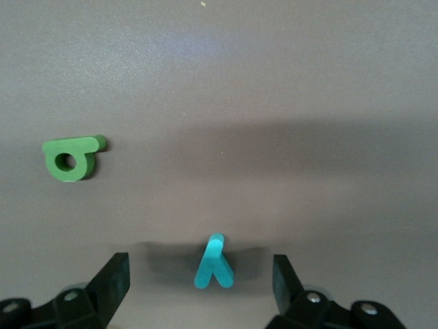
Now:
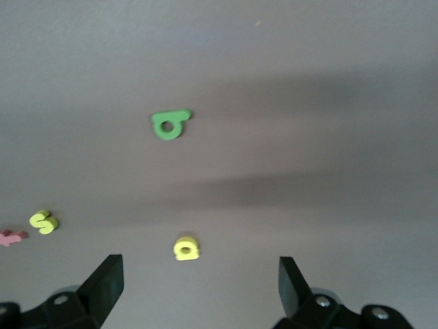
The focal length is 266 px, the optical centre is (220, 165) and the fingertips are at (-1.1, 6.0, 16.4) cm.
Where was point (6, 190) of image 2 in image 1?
out of view
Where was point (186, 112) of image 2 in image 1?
[94, 139]
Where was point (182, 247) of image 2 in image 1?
out of view
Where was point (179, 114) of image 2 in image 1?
[83, 143]
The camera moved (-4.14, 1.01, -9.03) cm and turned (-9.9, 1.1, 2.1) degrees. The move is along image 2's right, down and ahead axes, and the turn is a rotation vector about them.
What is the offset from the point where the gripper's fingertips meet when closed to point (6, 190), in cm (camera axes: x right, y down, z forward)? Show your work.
In image 1: out of view, so can't triangulate
Depth ≈ 26.8 cm
Right of the camera ≈ -21.9 cm
Down from the camera ≈ 2.5 cm
Offset = (right, down, depth) − fingertips = (-21.9, 2.5, 26.8) − (-1.1, 6.0, 16.4) = (-20.8, -3.5, 10.4) cm
Between the fingers? no
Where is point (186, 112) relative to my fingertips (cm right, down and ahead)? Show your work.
In image 1: (94, 139)
Lens distortion: small
Corrected for the turn = (94, 139) rotated by (9.9, -1.1, -2.1) degrees = (82, 96)
Shift in x = 82 − 186 = -104 px
Pixels from centre = 82 − 220 = -138 px
Depth = (focal length × move right − pixels from centre × move ahead) ÷ shift = (266 × (-4.14) − (-138) × (-9.03)) ÷ (-104) = (-1101.24 − 1246.14) ÷ (-104) = -2347.38 ÷ (-104) = 22.6 cm
Right of the camera = (x − centre x) × depth ÷ focal length = (186 − 220) × 22.6 ÷ 266 = -2.9 cm
Down from the camera = (y − centre y) × depth ÷ focal length = (112 − 165) × 22.6 ÷ 266 = -4.5 cm
Offset = (right, down, depth) − fingertips = (-2.9, -4.5, 22.6) − (-1.1, 6.0, 16.4) = (-1.8, -10.5, 6.2) cm
Between the fingers? no
